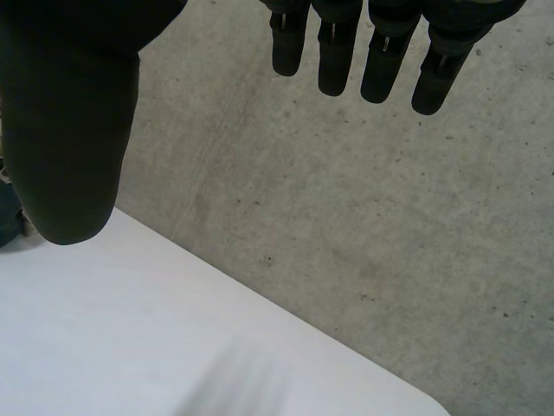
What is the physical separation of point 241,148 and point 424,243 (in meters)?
0.403

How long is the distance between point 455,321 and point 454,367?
0.090 m

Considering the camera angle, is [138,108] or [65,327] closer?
[65,327]

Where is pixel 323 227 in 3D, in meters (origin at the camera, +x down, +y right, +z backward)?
(0.044, 0.098, -0.678)

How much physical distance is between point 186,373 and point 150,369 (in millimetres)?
44

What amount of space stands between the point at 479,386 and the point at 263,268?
466 mm

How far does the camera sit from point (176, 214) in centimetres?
74.7

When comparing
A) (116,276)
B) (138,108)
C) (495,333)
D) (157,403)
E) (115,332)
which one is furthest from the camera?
(138,108)

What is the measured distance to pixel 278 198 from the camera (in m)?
0.693

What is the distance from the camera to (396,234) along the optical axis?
0.648m

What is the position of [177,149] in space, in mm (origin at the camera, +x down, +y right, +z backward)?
(-120, -207, -734)

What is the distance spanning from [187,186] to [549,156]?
0.679 metres

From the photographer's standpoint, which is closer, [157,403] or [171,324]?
[157,403]

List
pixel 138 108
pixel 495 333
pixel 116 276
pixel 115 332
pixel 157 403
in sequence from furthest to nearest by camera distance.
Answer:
pixel 138 108 > pixel 495 333 > pixel 116 276 > pixel 115 332 > pixel 157 403

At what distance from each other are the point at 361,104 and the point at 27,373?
61.9 cm

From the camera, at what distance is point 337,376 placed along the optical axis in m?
0.559

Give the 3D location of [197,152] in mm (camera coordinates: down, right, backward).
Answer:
(-111, -162, -724)

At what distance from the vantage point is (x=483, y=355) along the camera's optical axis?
0.630 meters

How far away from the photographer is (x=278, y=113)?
679mm

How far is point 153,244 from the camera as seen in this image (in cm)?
68.9

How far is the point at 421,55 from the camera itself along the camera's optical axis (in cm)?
61.3

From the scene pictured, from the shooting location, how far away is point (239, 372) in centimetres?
45.3

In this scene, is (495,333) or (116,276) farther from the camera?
(495,333)
